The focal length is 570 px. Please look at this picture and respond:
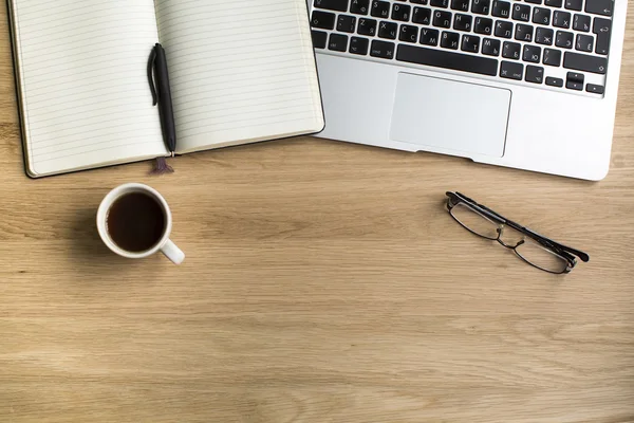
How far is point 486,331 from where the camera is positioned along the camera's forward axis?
29.1 inches

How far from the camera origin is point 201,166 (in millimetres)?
739

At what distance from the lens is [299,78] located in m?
0.71

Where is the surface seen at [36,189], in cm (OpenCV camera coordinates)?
(-36, -3, 72)

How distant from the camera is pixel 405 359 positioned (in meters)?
0.73

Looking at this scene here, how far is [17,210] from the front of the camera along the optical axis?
72cm

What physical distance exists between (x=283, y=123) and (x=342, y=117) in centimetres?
9

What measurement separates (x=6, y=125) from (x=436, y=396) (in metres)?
0.65

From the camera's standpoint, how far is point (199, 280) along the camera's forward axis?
725 mm

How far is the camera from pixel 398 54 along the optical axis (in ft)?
2.46

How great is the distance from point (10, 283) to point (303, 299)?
1.21ft

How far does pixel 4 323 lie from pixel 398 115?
57 centimetres

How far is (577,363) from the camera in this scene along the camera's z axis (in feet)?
2.43

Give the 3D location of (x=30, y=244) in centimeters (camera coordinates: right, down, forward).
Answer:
(-36, 4, 72)

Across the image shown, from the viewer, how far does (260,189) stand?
2.43ft

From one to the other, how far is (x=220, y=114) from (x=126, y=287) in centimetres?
25

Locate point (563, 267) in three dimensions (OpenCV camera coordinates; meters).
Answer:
(0.33, 0.07, 0.75)

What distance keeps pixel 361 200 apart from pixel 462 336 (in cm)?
22
